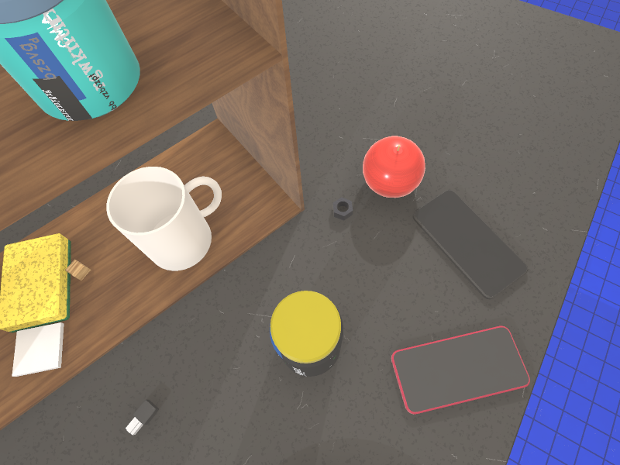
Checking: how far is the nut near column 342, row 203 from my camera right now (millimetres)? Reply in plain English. The depth is 562 mm.
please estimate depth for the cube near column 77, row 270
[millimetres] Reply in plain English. Roughly 519 mm from the viewpoint.
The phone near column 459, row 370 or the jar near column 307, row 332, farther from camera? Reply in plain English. The phone sits farther back.
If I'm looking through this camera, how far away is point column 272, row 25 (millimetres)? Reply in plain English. Depth: 307 mm.
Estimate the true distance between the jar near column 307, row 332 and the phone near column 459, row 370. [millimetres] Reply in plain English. It comes to 202 mm.
